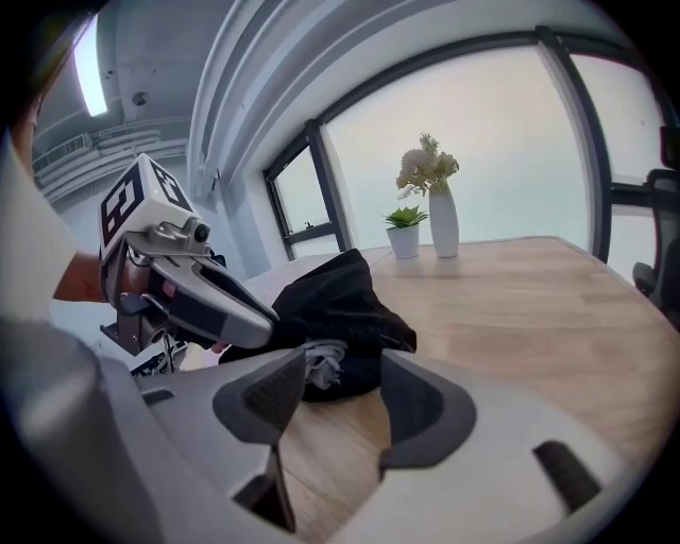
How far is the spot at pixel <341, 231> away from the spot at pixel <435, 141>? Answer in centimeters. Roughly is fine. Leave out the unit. 99
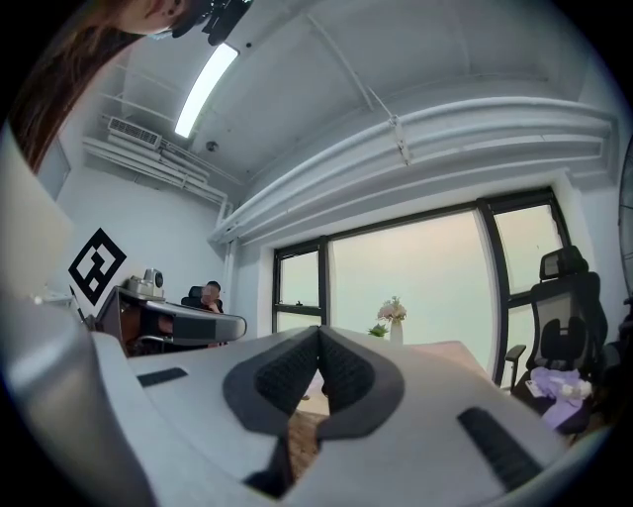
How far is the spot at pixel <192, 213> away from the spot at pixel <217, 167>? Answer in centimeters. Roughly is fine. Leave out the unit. 98
